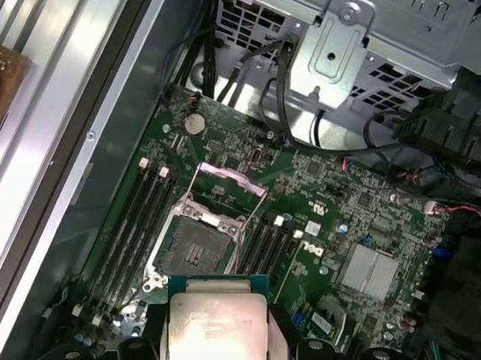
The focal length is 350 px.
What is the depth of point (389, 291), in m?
0.333
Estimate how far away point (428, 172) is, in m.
0.330
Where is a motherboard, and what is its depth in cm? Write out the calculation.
Pixel: (218, 198)
Opposite edges: (113, 205), (408, 332)
Size in pixels = sqrt((408 - 113)**2 + (332 - 205)**2) = 321 px
Real size ~ 30.8 cm
Depth = focal length * real size / size in pixels = 350 * 30.8 / 321 = 33.6 cm
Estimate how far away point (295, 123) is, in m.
0.356
